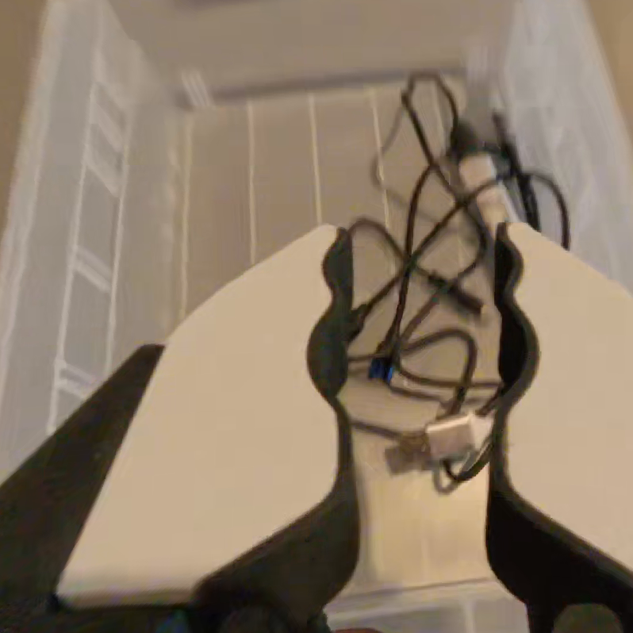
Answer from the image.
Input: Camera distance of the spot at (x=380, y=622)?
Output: 9.6 inches
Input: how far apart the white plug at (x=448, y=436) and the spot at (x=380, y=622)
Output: 2.9 inches
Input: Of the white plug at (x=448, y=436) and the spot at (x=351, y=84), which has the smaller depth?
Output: the white plug at (x=448, y=436)
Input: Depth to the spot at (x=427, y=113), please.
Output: 13.6 inches
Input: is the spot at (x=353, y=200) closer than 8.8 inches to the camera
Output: nope
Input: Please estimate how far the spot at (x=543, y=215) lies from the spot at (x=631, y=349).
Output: 8.8 inches
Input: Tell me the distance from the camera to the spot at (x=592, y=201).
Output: 8.9 inches
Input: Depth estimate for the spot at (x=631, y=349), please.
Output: 3.3 inches
